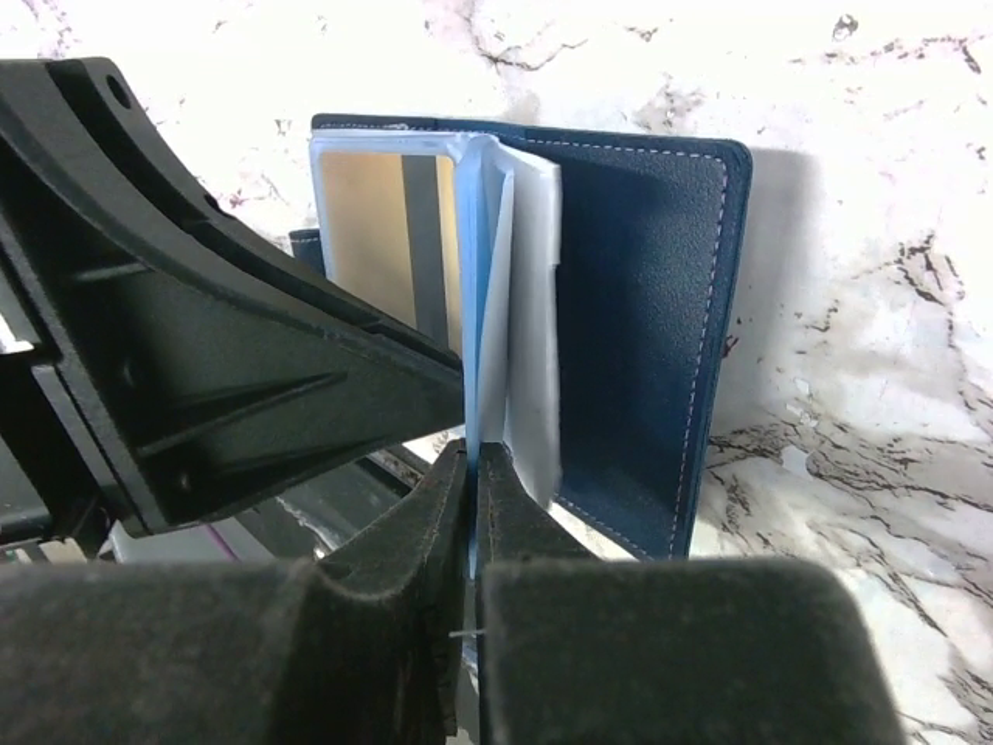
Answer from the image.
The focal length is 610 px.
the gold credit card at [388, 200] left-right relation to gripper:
left
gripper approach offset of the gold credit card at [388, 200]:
77mm
